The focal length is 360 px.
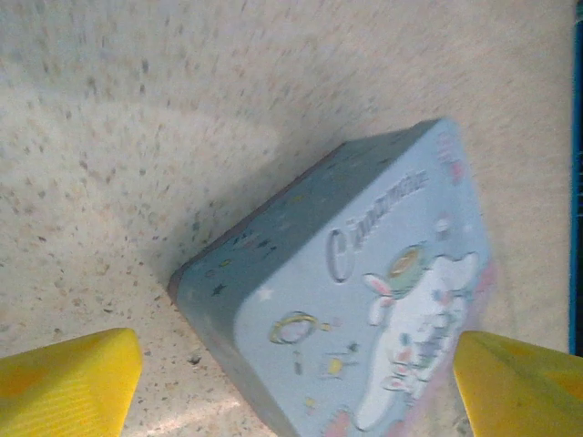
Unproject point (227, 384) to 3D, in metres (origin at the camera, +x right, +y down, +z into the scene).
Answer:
(-0.037, 0.097, 0.205)

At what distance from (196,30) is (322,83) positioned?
0.09 meters

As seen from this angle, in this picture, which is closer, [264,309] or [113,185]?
[264,309]

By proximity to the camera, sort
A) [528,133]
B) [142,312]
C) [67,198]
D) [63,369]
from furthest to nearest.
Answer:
[528,133] > [142,312] > [67,198] > [63,369]

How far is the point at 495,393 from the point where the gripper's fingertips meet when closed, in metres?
0.05

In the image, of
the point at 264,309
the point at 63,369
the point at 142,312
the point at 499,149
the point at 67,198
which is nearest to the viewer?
the point at 63,369

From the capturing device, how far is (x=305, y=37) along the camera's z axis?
0.24 metres

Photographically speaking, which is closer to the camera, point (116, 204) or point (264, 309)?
point (264, 309)

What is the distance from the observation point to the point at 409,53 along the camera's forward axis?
1.004 feet

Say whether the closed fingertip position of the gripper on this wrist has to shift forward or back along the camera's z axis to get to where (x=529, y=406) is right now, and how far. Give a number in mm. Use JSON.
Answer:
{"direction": "back", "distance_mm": 28}

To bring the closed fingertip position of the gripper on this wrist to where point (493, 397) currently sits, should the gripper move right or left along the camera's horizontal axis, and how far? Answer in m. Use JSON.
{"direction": "right", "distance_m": 0.043}

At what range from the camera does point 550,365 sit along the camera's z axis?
0.07 m

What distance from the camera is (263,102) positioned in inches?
8.53

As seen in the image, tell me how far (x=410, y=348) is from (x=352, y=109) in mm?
169

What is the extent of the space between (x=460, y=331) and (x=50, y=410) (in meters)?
0.22

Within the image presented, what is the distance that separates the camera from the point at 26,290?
0.15 meters

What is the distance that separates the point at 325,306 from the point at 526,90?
481 mm

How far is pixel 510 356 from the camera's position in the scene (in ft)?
0.24

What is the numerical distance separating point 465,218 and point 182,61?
186 mm

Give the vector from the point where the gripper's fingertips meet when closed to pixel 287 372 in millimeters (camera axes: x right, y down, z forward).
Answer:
(-3, 26, 44)

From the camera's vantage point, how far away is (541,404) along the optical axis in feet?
0.20

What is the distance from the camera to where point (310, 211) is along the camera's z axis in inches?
6.68

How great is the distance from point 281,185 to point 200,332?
0.10 metres

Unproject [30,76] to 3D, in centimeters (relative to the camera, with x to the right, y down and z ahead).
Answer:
(-10.9, -6.0, 14.7)

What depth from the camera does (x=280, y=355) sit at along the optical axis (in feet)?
0.44

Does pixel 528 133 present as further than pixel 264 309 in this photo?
Yes

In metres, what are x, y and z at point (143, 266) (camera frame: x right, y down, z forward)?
(-0.074, 0.024, 0.176)
